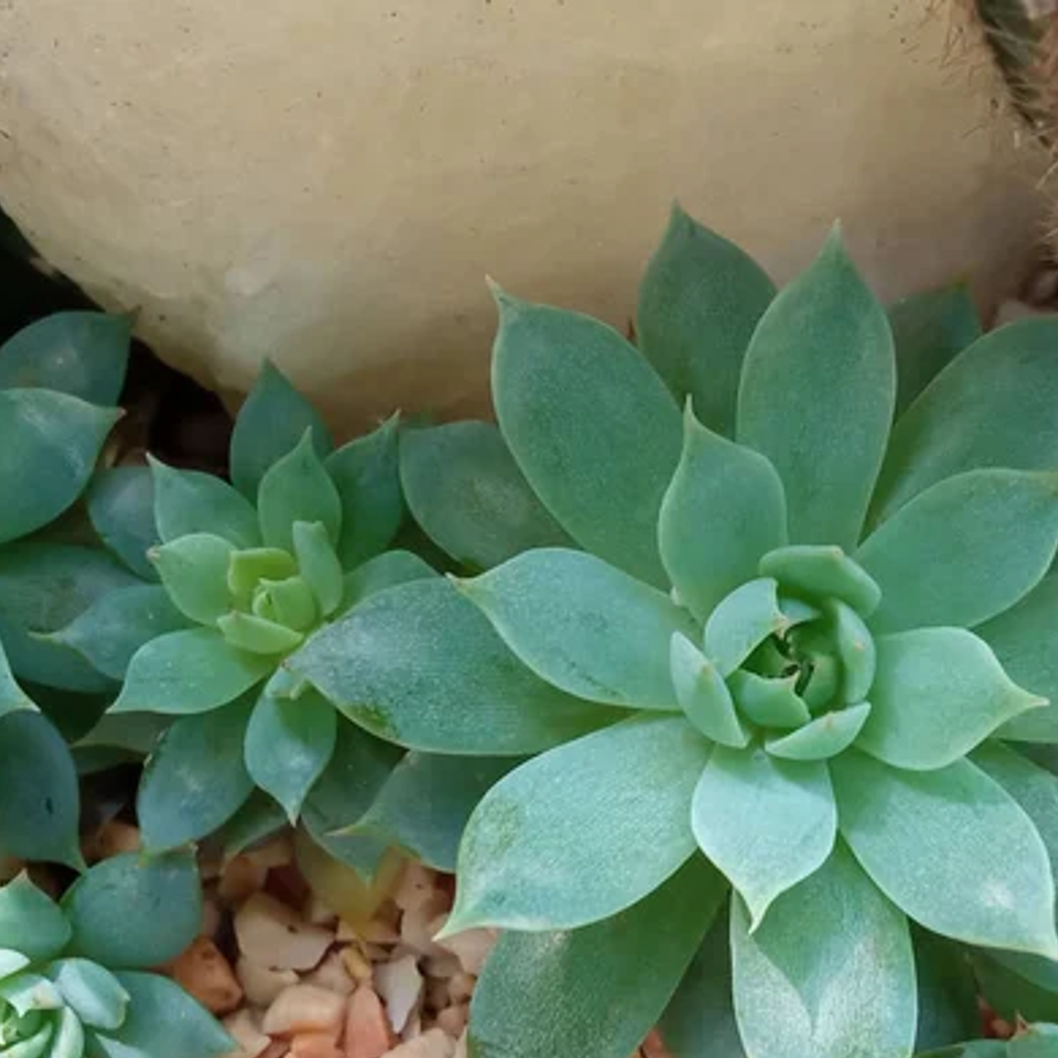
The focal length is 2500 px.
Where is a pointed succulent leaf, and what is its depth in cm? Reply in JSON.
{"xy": [438, 676], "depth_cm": 37.3}
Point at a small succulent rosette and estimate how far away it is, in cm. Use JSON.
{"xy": [788, 679], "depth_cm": 36.2}
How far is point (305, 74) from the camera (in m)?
0.402
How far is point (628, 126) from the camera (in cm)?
41.9
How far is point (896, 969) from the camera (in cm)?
35.9
